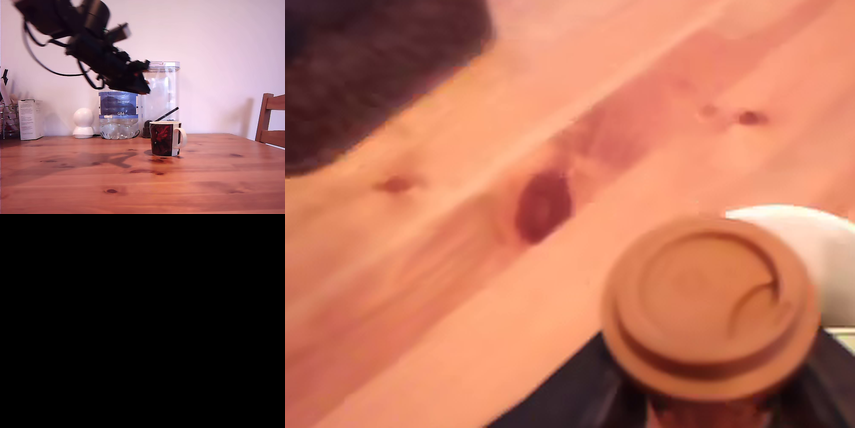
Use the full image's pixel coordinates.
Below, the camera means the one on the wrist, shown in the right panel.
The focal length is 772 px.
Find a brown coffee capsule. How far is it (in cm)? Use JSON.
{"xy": [709, 305], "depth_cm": 10.6}
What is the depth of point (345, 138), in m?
0.377
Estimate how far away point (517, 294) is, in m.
0.320
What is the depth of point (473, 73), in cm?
41.9
